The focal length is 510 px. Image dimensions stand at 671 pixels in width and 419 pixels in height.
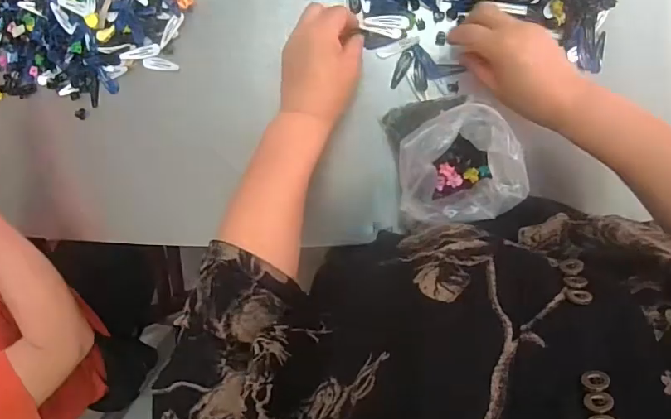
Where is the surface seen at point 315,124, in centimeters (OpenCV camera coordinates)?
(-1.8, -7.5, 44.9)

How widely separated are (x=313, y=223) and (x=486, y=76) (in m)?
0.294

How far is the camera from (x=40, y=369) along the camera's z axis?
528 millimetres

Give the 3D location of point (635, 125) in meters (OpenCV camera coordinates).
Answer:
(0.232, -0.057, 0.342)

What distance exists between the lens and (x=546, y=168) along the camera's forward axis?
60.8 centimetres

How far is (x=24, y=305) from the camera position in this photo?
523 mm

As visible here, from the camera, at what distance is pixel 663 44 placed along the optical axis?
48.1 centimetres

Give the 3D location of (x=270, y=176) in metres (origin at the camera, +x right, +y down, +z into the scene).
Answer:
(-0.056, -0.028, 0.440)

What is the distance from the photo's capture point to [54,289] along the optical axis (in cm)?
53.6

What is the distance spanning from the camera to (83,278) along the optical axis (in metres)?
1.063

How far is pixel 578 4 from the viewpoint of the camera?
46.6cm

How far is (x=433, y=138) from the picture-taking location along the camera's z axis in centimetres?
40.4

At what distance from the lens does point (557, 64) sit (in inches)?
14.66
